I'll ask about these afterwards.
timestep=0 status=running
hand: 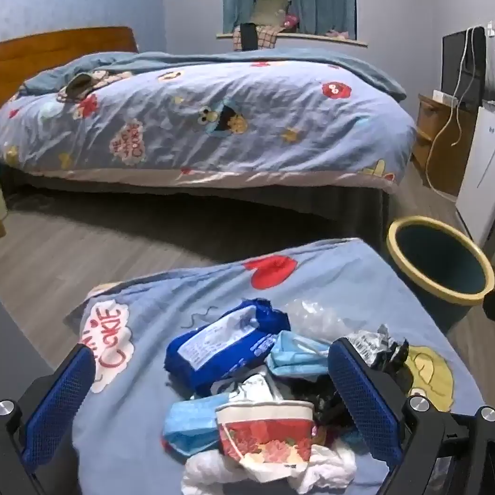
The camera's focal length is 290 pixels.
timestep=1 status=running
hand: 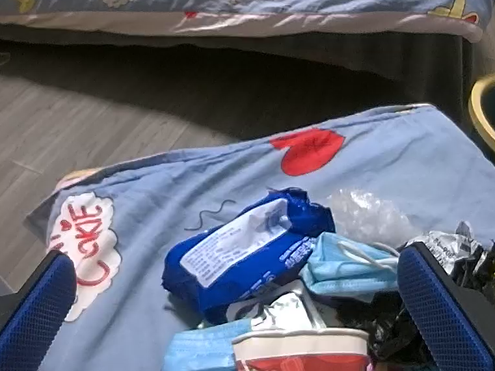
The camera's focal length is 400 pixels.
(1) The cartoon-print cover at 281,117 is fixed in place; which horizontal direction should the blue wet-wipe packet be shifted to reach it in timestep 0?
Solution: Right.
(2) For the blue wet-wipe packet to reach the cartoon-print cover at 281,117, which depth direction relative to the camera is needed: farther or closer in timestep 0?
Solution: Farther.
